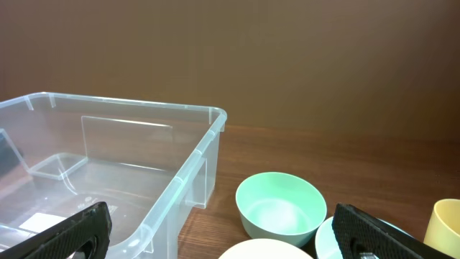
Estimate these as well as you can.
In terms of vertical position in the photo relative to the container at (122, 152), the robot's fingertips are further down.
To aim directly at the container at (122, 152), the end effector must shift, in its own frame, down.
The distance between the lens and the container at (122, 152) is 45 cm.
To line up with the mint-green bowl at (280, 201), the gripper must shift right.
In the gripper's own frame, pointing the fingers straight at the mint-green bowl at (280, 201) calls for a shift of 8 cm to the right and 18 cm down.
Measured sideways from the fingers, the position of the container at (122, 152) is 21 cm to the left.
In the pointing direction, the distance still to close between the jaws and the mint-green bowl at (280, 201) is 21 cm.
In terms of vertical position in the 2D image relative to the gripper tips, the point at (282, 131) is further up.
